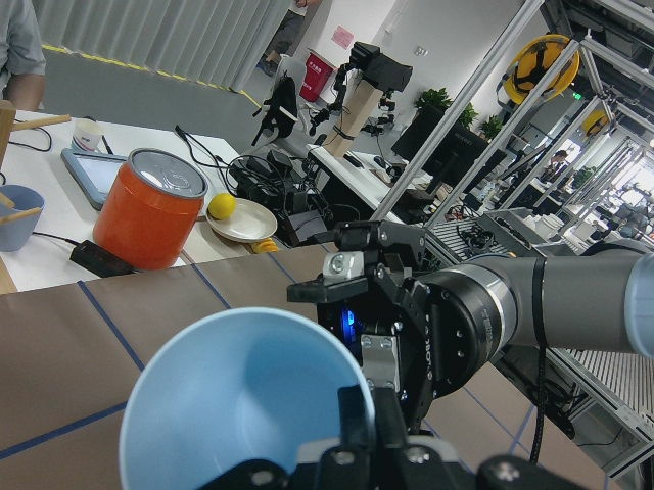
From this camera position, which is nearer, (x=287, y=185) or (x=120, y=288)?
(x=120, y=288)

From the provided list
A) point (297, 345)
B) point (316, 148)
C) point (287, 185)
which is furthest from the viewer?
point (316, 148)

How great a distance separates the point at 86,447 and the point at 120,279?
326mm

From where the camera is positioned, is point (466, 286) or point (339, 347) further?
point (466, 286)

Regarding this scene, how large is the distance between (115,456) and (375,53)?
6.574 ft

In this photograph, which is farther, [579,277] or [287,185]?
[287,185]

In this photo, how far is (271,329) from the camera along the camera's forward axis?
180mm

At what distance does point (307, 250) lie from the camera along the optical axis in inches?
51.43

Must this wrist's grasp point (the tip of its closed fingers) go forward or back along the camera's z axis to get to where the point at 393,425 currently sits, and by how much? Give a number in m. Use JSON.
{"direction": "back", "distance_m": 0.029}

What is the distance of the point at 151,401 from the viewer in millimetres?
161

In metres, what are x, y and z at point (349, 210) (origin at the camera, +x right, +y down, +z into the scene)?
(0.069, -0.124, 1.625)

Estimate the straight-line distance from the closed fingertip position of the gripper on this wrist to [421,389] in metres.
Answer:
0.102

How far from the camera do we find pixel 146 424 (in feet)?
0.522

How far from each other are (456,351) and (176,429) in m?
0.168

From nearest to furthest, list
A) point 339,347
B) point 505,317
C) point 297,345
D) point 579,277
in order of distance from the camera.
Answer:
point 339,347, point 297,345, point 505,317, point 579,277

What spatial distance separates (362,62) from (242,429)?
221.3 centimetres

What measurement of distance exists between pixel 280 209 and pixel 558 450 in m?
0.986

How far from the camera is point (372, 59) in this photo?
2.175 meters

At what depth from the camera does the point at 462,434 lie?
1.038 m

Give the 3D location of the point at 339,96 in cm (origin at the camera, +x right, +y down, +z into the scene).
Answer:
(4.8, -72.5, 228.2)

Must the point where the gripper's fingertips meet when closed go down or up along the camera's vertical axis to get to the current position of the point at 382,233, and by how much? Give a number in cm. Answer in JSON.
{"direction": "up", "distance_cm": 6.4}

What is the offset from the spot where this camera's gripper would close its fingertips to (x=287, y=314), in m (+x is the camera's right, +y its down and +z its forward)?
(-0.028, -0.033, 0.013)

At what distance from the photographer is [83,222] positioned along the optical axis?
101.0 cm

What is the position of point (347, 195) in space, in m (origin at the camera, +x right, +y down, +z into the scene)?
(0.088, -0.250, 2.299)

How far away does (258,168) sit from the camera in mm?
1473

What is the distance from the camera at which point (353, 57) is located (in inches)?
86.52

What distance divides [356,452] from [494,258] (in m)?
0.328
